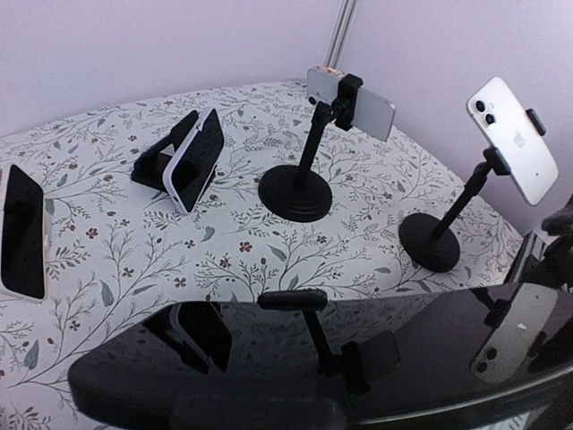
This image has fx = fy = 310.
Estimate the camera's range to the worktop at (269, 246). From where the picture was taken, the worktop at (269, 246) is about 38.1 centimetres away.
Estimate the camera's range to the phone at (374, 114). From where the picture was taken, the phone at (374, 114) is about 39.6 centimetres away.
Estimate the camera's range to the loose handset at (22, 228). From where the picture was taken, the loose handset at (22, 228) is about 24.5 centimetres away.
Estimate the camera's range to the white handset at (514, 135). From where the picture was taken, the white handset at (514, 135) is about 26.6 centimetres away.
